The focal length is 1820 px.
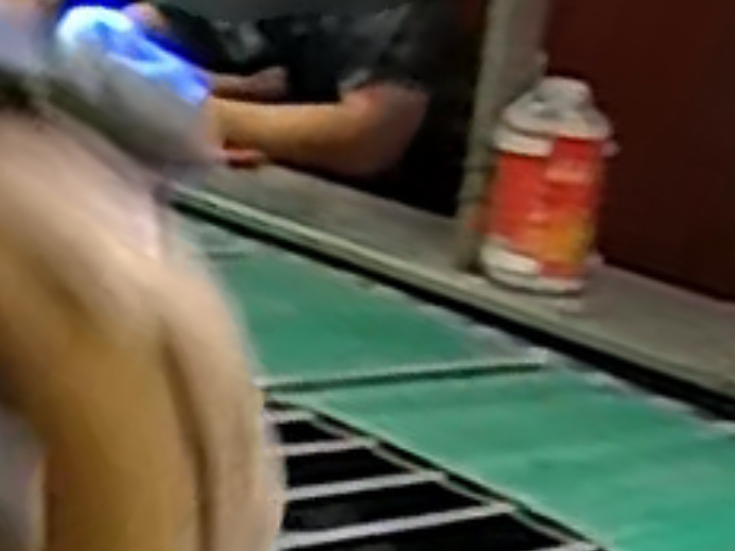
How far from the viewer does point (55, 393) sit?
309 mm

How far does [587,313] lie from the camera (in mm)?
1651

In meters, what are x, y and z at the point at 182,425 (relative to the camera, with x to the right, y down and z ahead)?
(-0.031, 0.025, 0.318)

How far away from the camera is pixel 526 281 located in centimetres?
169.5

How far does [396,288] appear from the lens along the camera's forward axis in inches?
72.05

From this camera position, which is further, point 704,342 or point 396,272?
point 396,272

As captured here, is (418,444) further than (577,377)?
No

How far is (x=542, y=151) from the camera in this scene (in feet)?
5.588

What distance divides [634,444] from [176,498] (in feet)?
3.551

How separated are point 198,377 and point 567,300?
1.367 metres

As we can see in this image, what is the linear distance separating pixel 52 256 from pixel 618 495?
3.229 ft

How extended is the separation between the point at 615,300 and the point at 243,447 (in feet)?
4.450

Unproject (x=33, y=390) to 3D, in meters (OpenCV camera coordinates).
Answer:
(-0.055, 0.019, 0.309)

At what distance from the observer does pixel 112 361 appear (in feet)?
1.020

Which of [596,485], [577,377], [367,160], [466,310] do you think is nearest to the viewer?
[596,485]

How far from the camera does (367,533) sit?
1.140m

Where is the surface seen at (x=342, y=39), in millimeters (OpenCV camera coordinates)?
(-37, -344, 2663)

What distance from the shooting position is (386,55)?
2.619 m

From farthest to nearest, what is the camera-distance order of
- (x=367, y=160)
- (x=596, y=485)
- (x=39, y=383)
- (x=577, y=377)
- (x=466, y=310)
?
(x=367, y=160), (x=466, y=310), (x=577, y=377), (x=596, y=485), (x=39, y=383)

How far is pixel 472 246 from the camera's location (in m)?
1.748

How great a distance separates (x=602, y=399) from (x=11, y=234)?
1.202 m

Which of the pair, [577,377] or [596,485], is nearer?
[596,485]

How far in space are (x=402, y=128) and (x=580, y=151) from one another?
0.945 meters
